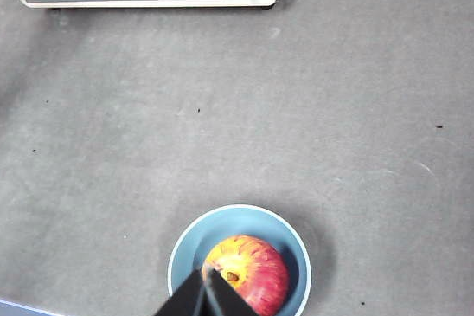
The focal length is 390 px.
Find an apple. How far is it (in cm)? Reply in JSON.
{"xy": [249, 274], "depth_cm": 31.1}
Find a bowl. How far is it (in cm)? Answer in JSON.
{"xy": [183, 256], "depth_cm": 35.6}
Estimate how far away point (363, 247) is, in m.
0.36
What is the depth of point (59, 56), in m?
0.54
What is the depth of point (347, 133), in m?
0.40
